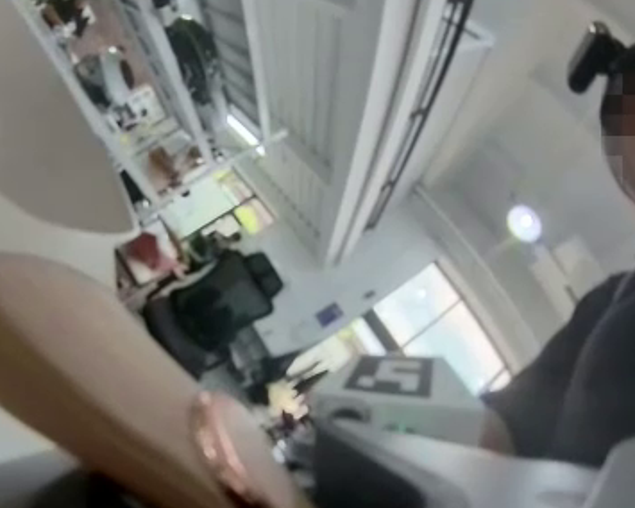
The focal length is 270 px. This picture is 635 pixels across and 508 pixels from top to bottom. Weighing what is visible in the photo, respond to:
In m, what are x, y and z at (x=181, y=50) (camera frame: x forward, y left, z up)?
(0.975, 0.545, 0.939)

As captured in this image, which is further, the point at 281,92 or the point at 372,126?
the point at 281,92

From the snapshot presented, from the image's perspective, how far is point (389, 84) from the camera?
1877 mm

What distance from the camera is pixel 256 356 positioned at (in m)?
3.854

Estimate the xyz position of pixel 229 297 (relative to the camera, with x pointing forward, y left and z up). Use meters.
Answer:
(1.595, 0.541, -0.271)

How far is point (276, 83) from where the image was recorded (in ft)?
10.170

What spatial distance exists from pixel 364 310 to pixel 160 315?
3.972 metres

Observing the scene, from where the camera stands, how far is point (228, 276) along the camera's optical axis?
1.613 m

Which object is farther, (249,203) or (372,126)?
(249,203)

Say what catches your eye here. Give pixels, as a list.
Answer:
- handle [104, 408]

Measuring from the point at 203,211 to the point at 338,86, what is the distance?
3905mm

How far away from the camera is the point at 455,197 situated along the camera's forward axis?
5.624 meters

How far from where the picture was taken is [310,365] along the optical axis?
415.3 centimetres

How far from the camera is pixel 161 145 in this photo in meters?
1.582

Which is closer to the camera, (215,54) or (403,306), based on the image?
(215,54)

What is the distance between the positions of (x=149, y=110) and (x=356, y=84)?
5.047 m

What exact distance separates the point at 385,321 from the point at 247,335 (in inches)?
97.39

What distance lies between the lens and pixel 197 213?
5197 millimetres
